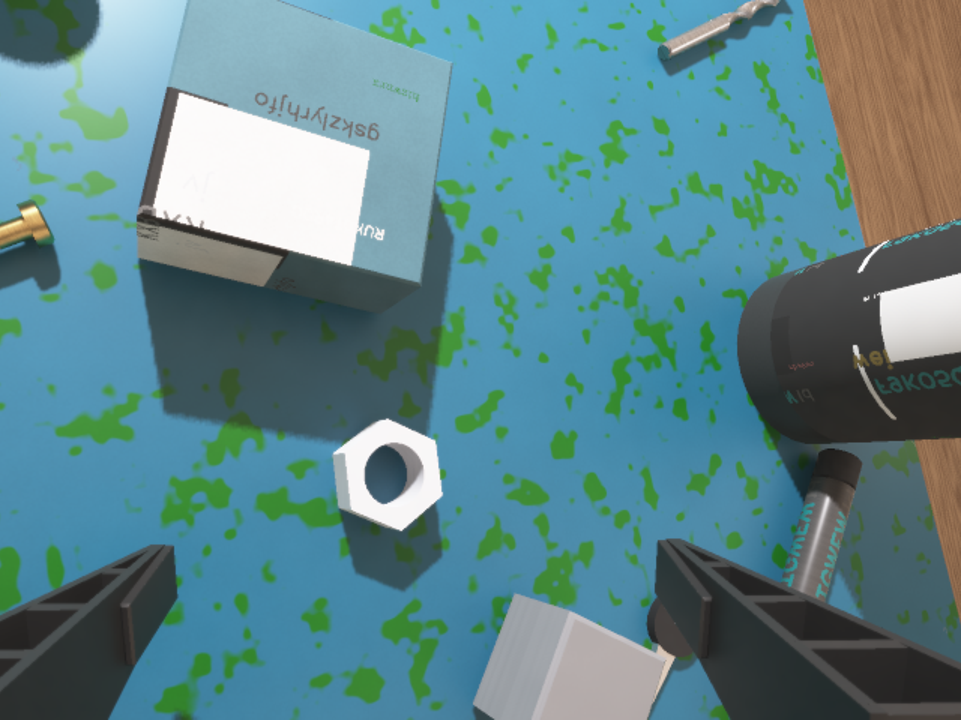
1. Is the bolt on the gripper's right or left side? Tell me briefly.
The bolt? left.
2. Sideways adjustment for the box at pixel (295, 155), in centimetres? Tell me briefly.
3 centimeters to the left or so.
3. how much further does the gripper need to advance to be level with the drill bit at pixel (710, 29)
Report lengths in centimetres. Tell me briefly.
About 14 centimeters, forward only.
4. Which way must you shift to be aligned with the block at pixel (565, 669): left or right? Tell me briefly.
right
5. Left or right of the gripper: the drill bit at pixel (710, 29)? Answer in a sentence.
I'd say right.
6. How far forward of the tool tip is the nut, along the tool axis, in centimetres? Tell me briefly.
About 5 centimeters, forward only.
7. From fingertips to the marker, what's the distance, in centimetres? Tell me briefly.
About 16 centimeters from the marker.
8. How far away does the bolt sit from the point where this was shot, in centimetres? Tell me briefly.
Roughly 17 centimeters.
